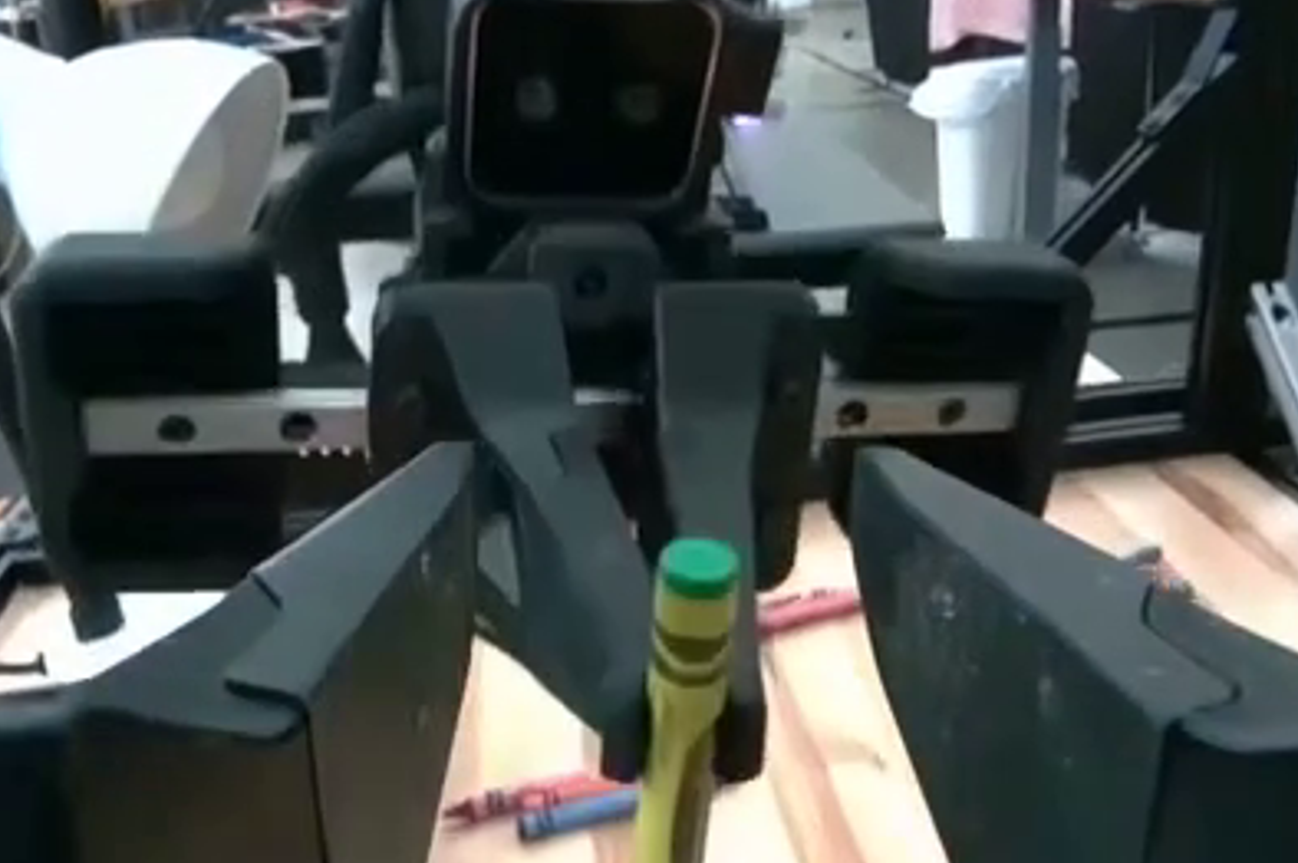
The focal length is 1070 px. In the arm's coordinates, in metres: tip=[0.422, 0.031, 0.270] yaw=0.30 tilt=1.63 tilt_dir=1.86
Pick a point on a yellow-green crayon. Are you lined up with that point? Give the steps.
Yellow-green crayon: pixel (700, 564)
Spot straight below the gripper: (681, 614)
Gap right in the picture ≈ 0.002 m
Gap up in the picture ≈ 0.000 m
Picture right, in the arm's axes = (cos(yaw), sin(yaw)) = (cos(0.30), sin(0.30)) = (0.955, 0.296)
Picture up, in the arm's axes = (-sin(yaw), cos(yaw)) = (-0.296, 0.955)
Move = gap right × picture right + gap up × picture up = 0.002 × (0.955, 0.296) + 0.000 × (-0.296, 0.955) = (0.002, 0.001) m
Target = tip + move = (0.422, 0.031) + (0.002, 0.001) = (0.424, 0.032) m
Distance to move = √(0.002² + 0.001²) = 0.002 m
Lined up (within 0.02 m)? 0.002 < 0.02, so yes
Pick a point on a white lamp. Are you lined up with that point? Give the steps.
White lamp: pixel (126, 136)
Spot straight below the gripper: (681, 614)
Gap right in the picture ≈ -0.172 m
Gap up in the picture ≈ 0.290 m
Picture right, in the arm's axes = (cos(yaw), sin(yaw)) = (cos(0.30), sin(0.30)) = (0.955, 0.296)
Picture up, in the arm's axes = (-sin(yaw), cos(yaw)) = (-0.296, 0.955)
Move = gap right × picture right + gap up × picture up = -0.172 × (0.955, 0.296) + 0.290 × (-0.296, 0.955) = (-0.250, 0.226) m
Target = tip + move = (0.422, 0.031) + (-0.250, 0.226) = (0.172, 0.257) m
Distance to move = √((-0.250)² + 0.226²) = 0.337 m
Lined up (within 0.02 m)? 0.337 ≥ 0.02, so no
